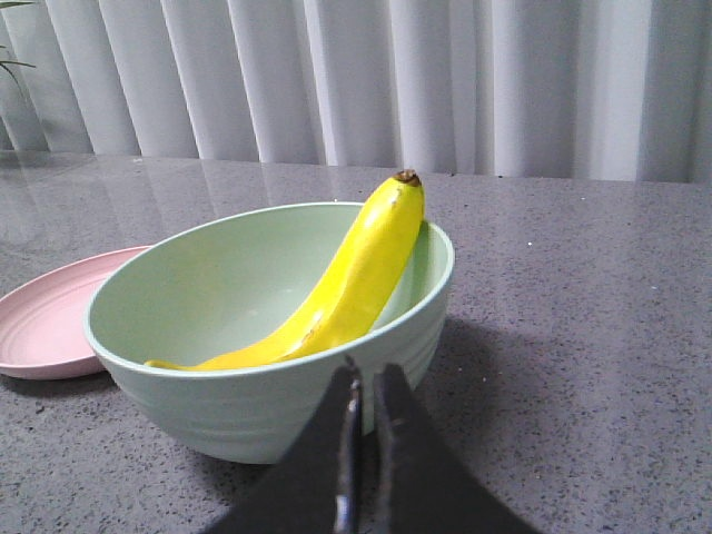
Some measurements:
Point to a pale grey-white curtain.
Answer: [445, 79]
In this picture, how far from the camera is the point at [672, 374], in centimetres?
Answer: 32.1
